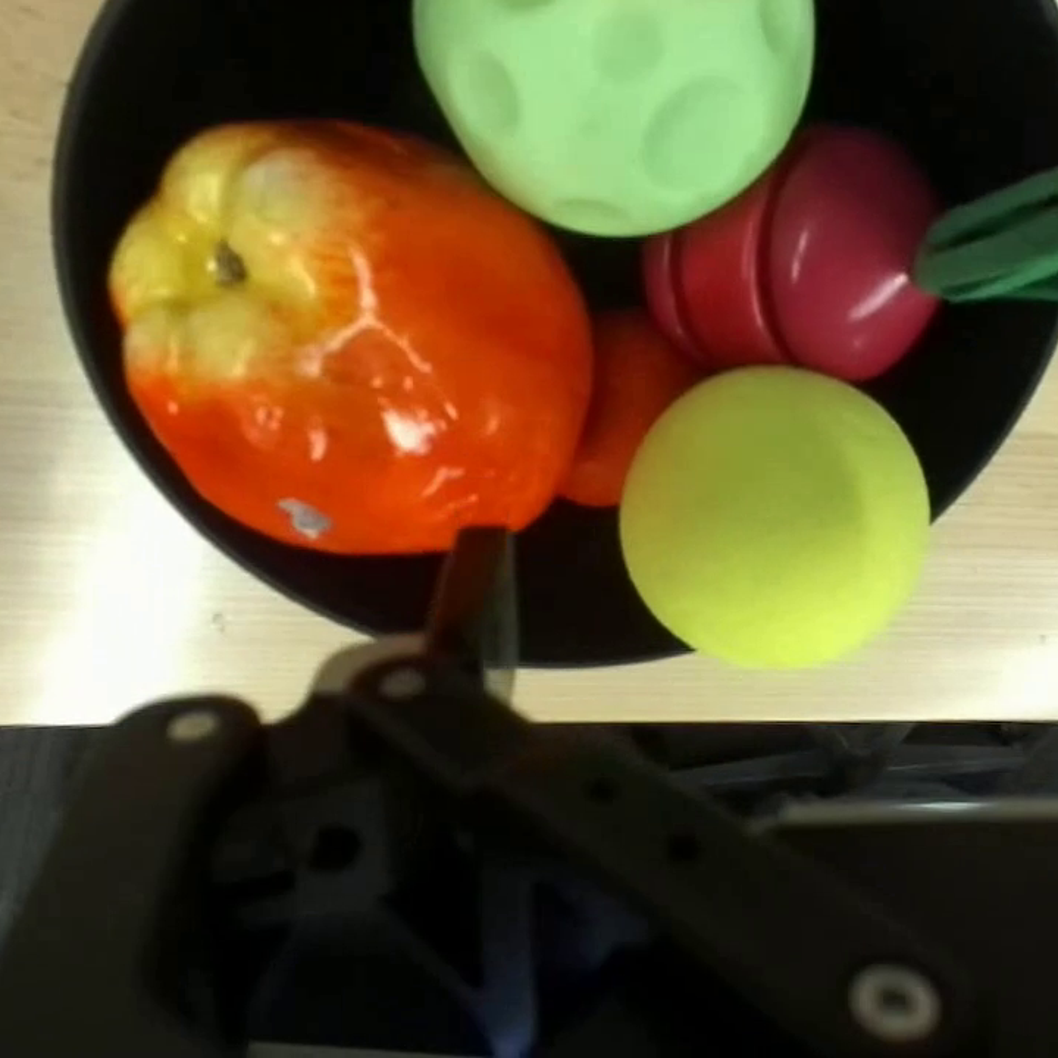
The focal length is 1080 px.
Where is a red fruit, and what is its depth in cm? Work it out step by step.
Position in the image: (369, 337)
Endpoints: (121, 337), (592, 337)
Size in pixels = 592 - 121 = 471 px
Real size ≈ 7.6 cm
Depth = focal length * real size / size in pixels = 1080 * 7.6 / 471 = 17.4 cm
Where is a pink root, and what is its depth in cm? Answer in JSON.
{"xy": [850, 249], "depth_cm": 19.4}
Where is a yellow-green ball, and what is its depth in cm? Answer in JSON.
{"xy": [772, 515], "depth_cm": 19.3}
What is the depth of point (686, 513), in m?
0.196
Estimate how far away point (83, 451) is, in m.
0.264
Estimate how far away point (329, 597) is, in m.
0.221
